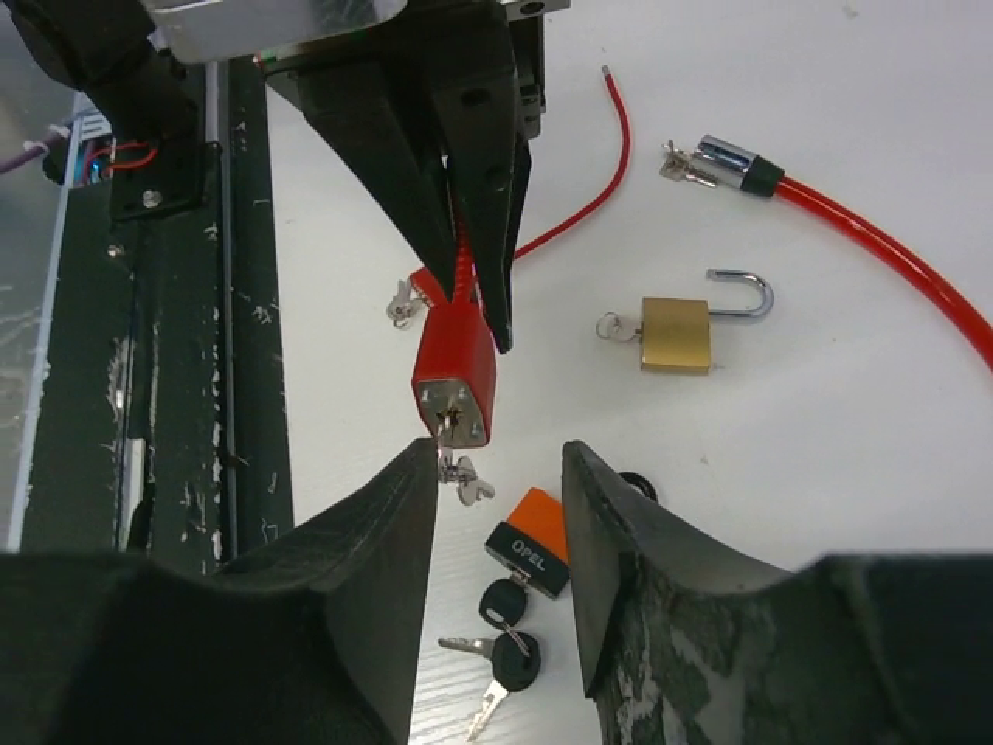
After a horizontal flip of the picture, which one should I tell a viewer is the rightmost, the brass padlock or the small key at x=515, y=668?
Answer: the small key
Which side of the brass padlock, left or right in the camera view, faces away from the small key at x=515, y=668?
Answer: right
